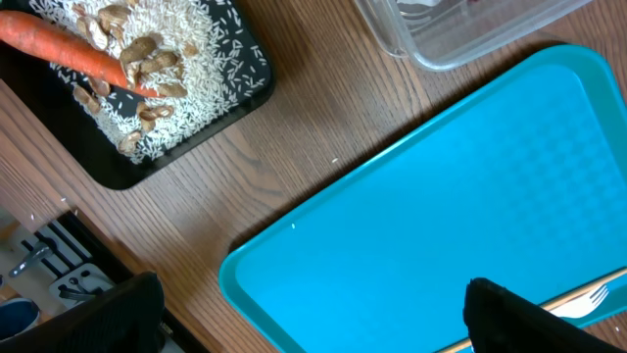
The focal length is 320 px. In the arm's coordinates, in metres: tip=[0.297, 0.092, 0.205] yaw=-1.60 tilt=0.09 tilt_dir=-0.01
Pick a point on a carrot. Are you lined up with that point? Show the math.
Carrot: at (33, 35)
Spot straight below the gripper: (314, 131)
Gap right in the picture: about -0.219 m
Gap up in the picture: about 0.078 m
Picture right, in the arm's axes = (cos(yaw), sin(yaw)) = (cos(-1.60), sin(-1.60)) = (-0.029, -1.000)
Picture up, in the arm's axes = (-sin(yaw), cos(yaw)) = (1.000, -0.029)
Move = gap right * picture right + gap up * picture up = -0.219 * (-0.029, -1.000) + 0.078 * (1.000, -0.029) = (0.084, 0.217) m
Target = tip + move = (0.297, 0.092) + (0.084, 0.217) = (0.381, 0.309) m
Length of the move = sqrt(0.084^2 + 0.217^2) = 0.233 m
Lined up (within 0.02 m)? 0.233 >= 0.02, so no
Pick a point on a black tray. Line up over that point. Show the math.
Black tray: at (26, 74)
Spot straight below the gripper: (314, 131)
Gap right in the picture: about -0.251 m
Gap up in the picture: about 0.049 m
Picture right, in the arm's axes = (cos(yaw), sin(yaw)) = (cos(-1.60), sin(-1.60)) = (-0.029, -1.000)
Picture up, in the arm's axes = (-sin(yaw), cos(yaw)) = (1.000, -0.029)
Move = gap right * picture right + gap up * picture up = -0.251 * (-0.029, -1.000) + 0.049 * (1.000, -0.029) = (0.056, 0.250) m
Target = tip + move = (0.297, 0.092) + (0.056, 0.250) = (0.353, 0.342) m
Length of the move = sqrt(0.056^2 + 0.250^2) = 0.256 m
Already lined up (within 0.02 m)? 0.256 >= 0.02, so no
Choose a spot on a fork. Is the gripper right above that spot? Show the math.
Fork: at (582, 305)
Spot straight below the gripper: (314, 131)
Gap right in the picture: about 0.301 m
Gap up in the picture: about -0.187 m
Picture right, in the arm's axes = (cos(yaw), sin(yaw)) = (cos(-1.60), sin(-1.60)) = (-0.029, -1.000)
Picture up, in the arm's axes = (-sin(yaw), cos(yaw)) = (1.000, -0.029)
Move = gap right * picture right + gap up * picture up = 0.301 * (-0.029, -1.000) + (-0.187) * (1.000, -0.029) = (-0.196, -0.296) m
Target = tip + move = (0.297, 0.092) + (-0.196, -0.296) = (0.101, -0.204) m
Length of the move = sqrt((-0.196)^2 + (-0.296)^2) = 0.355 m
Lined up (within 0.02 m)? 0.355 >= 0.02, so no
